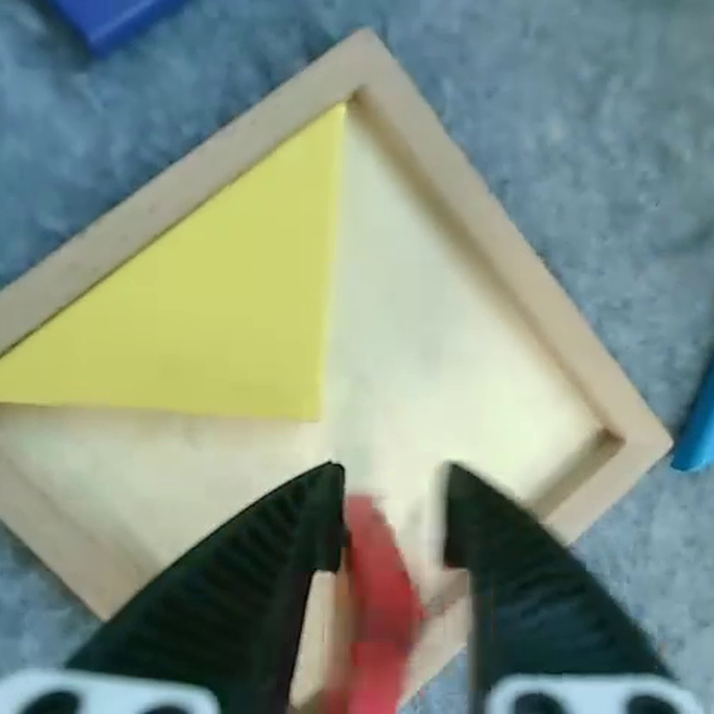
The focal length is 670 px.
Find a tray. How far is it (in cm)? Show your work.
Position in the image: (499, 253)
Edge pixels: (73, 591), (535, 253)
Span in pixels = √((535 - 73)² + (591 - 253)²) = 572 px
Real span ≈ 12.1 cm
Depth = focal length × real span / span in pixels = 670 × 12.1 / 572 = 14.2 cm
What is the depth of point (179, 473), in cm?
13.9
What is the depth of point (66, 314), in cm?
12.8
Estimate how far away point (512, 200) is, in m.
0.161
